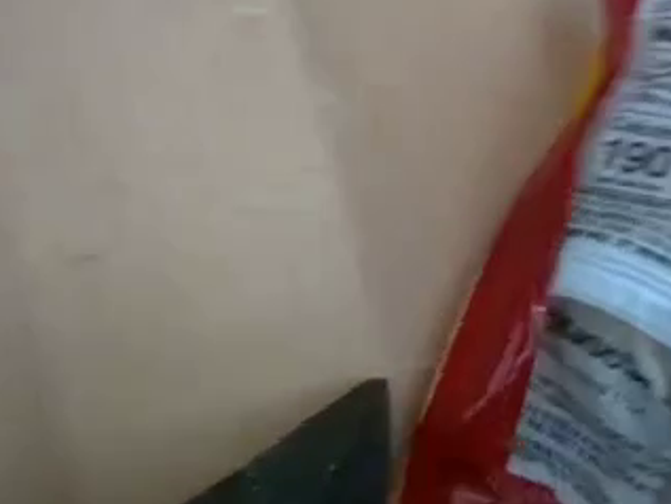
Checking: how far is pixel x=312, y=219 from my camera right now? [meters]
The z-distance from the camera to pixel x=312, y=219 is 0.099 meters.
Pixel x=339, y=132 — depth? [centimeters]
The depth of pixel x=339, y=132 is 10.3 centimeters.
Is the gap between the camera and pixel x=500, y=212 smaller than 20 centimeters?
Yes.
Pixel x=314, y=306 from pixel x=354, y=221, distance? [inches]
A string stretched from pixel x=314, y=306 to pixel x=354, y=221 would measure 0.5 inches.
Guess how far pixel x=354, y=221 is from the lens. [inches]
Pixel x=354, y=221 sits 4.0 inches from the camera.
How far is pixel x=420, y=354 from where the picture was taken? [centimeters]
The depth of pixel x=420, y=354 is 9.9 centimeters.
